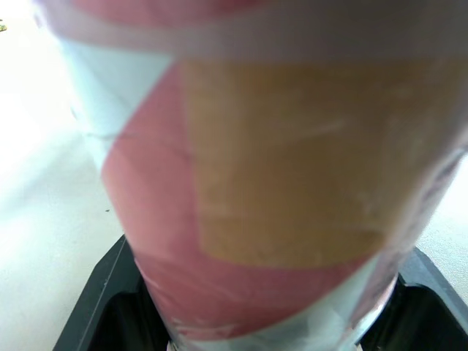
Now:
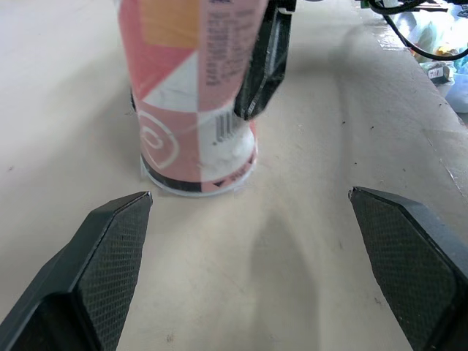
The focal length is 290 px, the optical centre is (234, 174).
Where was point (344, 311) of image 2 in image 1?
out of view
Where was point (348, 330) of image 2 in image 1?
out of view
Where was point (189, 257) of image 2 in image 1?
out of view
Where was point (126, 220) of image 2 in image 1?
on the gripper
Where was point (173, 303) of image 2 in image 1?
out of view
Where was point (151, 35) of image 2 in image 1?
moved
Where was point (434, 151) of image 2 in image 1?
out of view
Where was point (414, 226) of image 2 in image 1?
on the gripper
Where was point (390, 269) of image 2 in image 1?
on the gripper
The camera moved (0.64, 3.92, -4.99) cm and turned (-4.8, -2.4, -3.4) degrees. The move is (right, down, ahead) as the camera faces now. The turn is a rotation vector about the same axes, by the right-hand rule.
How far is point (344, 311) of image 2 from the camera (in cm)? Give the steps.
Same point in image 1: out of view, so can't triangulate
Estimated depth ≈ 10.0 cm
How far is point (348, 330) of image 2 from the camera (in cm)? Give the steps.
Same point in image 1: out of view, so can't triangulate
Estimated depth ≈ 9.6 cm
